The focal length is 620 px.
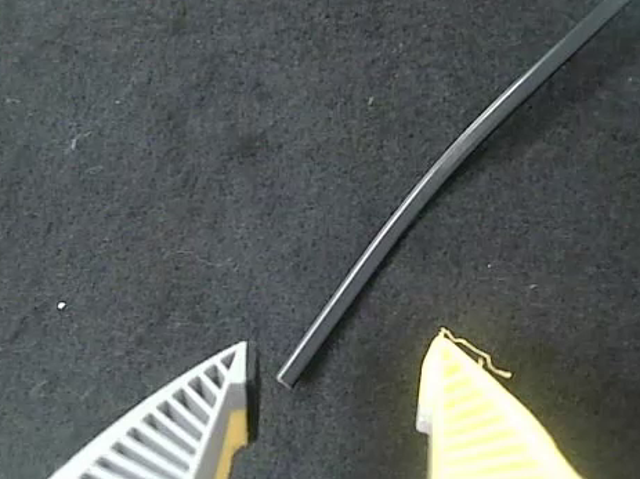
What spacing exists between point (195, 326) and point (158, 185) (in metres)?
0.045

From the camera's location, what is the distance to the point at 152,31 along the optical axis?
0.667ft

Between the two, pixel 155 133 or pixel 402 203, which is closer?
pixel 402 203

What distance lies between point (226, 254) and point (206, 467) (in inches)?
3.25

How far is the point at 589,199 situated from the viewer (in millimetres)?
151

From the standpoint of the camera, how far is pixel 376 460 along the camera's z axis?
0.143 metres

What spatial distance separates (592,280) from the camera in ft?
0.474

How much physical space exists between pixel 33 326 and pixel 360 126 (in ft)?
0.360

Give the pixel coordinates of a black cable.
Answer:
(431, 182)

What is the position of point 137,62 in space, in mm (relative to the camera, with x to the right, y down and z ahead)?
(-58, -56, 201)

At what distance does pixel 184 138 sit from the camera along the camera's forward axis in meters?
0.186

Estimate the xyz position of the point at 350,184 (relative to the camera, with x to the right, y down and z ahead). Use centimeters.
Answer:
(0.8, -1.5, 16.8)

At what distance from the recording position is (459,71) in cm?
17.0

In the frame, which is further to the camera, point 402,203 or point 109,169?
point 109,169

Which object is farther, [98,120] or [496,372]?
[98,120]

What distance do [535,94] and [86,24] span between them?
146mm

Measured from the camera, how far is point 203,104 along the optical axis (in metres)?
0.189

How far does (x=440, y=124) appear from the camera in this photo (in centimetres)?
16.6
